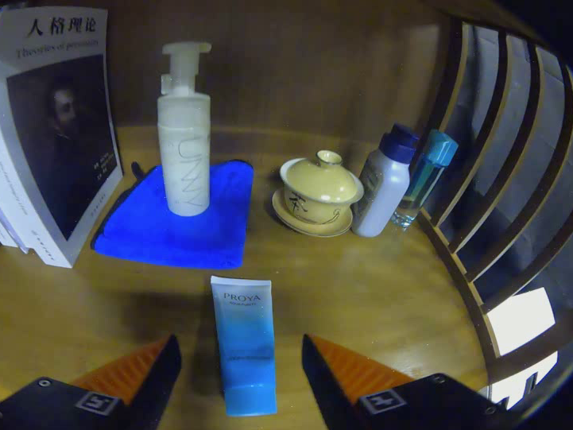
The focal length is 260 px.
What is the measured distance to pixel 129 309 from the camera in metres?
0.156

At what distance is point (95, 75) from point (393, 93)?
331mm

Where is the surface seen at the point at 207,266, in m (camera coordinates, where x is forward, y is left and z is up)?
(0.201, 0.064, -0.048)

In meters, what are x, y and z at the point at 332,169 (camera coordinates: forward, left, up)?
(0.236, -0.044, 0.048)

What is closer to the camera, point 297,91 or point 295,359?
point 295,359

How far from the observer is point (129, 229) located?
19.3 cm

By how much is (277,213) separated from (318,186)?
0.180 feet

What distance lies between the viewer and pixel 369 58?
9.37 inches

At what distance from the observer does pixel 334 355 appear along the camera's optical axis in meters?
0.116

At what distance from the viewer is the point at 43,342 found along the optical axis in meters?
0.104

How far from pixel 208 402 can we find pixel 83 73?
30.7cm

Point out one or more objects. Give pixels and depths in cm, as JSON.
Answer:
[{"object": "folded blue cloth", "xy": [176, 230], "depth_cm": 20.6}, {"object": "yellow lidded cup", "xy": [319, 187], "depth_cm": 22.6}, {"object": "white pump bottle", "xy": [184, 136], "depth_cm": 17.3}]

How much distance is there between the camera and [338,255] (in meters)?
0.249

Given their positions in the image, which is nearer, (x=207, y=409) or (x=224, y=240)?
(x=207, y=409)

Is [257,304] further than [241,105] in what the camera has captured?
No

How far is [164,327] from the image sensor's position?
154mm

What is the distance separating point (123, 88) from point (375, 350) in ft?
1.238

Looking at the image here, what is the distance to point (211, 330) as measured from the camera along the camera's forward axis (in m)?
0.162
